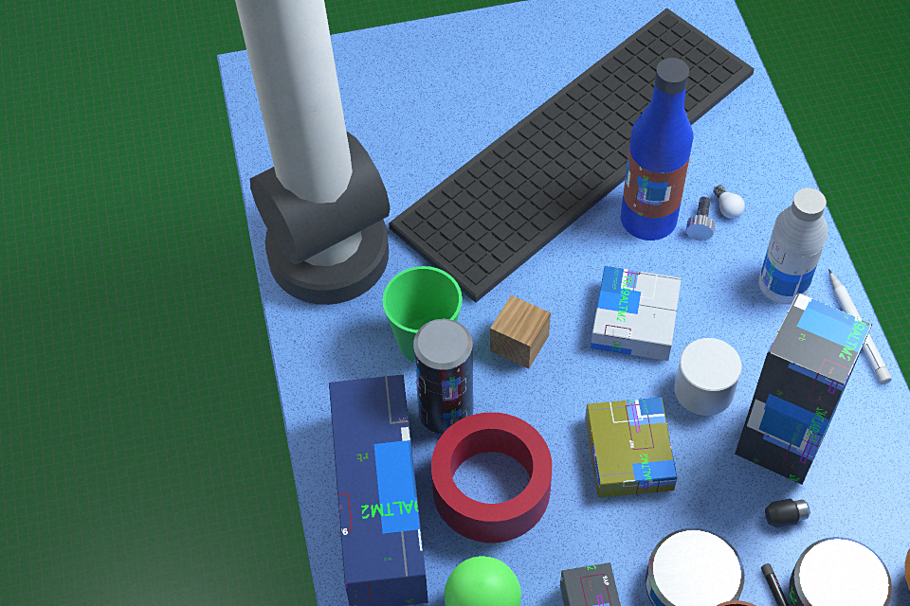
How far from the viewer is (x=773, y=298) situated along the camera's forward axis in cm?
148.7

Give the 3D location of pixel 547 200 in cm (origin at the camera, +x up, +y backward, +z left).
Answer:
(10.8, -154.3, -9.7)

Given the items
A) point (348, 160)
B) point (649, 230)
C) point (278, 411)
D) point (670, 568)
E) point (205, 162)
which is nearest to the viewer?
point (670, 568)

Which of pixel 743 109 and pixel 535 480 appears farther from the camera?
pixel 743 109

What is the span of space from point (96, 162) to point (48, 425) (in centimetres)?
52.2

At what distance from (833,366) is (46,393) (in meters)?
1.474

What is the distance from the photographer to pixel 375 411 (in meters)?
1.355

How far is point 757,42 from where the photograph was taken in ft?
8.915

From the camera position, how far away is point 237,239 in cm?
249.6

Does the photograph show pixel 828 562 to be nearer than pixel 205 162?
Yes

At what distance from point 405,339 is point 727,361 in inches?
12.08

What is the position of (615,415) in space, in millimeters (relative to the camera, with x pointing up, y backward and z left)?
(-106, -1391, -152)

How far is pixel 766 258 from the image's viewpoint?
1.463 m

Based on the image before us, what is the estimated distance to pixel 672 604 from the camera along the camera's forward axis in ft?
4.213

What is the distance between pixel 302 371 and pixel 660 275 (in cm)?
36.9

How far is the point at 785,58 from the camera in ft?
8.842

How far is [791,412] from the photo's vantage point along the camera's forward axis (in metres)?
1.293
